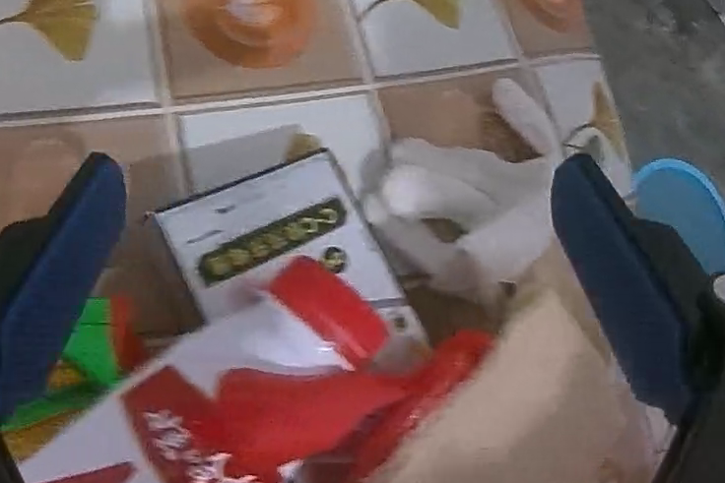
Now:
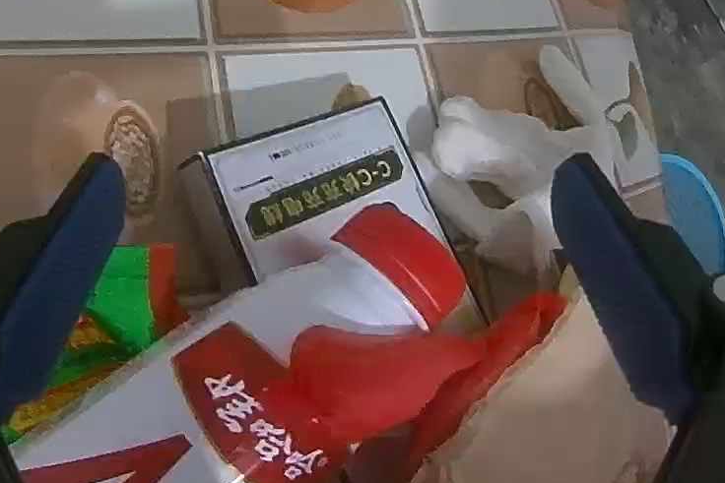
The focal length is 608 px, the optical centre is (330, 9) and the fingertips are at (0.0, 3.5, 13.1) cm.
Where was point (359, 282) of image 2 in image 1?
[282, 328]
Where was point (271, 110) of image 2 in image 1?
[226, 164]
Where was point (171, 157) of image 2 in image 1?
[135, 213]
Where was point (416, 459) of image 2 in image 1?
out of view
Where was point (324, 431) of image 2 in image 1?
[250, 460]
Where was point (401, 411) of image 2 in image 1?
[319, 443]
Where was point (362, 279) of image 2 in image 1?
[286, 326]
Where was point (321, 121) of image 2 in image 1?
[266, 175]
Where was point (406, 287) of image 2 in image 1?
[325, 333]
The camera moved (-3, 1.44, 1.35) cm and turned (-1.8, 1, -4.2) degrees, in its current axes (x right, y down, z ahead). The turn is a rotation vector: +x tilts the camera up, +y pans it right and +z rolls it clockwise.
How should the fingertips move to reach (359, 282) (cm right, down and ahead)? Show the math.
In image 1: (282, 328)
Lens distortion: too large to triangulate
Estimated depth ≈ 14.3 cm
Right of the camera ≈ 0.7 cm
Down from the camera ≈ 7.0 cm
Offset = (right, down, depth) − fingertips = (0.7, 7.0, 14.3) − (0.0, 3.5, 13.1) = (0.7, 3.5, 1.2) cm
Between the fingers? no
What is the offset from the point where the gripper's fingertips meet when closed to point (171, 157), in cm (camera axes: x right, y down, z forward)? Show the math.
In image 1: (135, 213)
Lens distortion: too large to triangulate
Estimated depth ≈ 21.6 cm
Right of the camera ≈ -5.9 cm
Down from the camera ≈ 5.5 cm
Offset = (right, down, depth) − fingertips = (-5.9, 5.5, 21.6) − (0.0, 3.5, 13.1) = (-5.9, 2.0, 8.5) cm
Between the fingers? no
